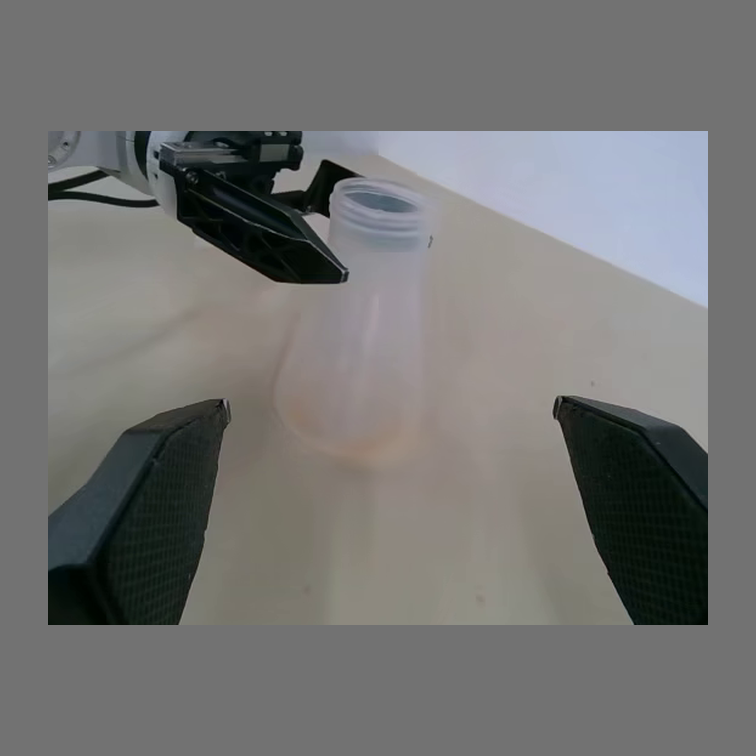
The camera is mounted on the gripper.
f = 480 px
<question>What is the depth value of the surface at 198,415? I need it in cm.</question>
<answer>8.6</answer>
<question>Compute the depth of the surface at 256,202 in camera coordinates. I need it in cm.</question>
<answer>17.8</answer>
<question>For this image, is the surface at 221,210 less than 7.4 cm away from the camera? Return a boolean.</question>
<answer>false</answer>
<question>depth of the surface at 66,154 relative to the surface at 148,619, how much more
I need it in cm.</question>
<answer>15.5</answer>
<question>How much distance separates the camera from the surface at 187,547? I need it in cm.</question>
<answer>7.6</answer>
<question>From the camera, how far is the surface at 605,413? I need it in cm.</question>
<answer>8.5</answer>
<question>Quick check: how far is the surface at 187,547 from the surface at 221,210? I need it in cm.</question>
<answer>14.1</answer>
